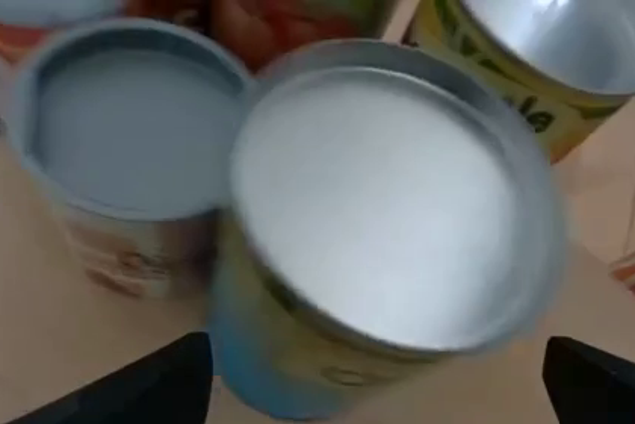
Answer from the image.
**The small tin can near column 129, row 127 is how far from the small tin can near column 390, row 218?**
8.0 cm

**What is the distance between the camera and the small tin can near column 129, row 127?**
12.4 cm

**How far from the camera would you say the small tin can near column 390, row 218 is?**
8.4 cm

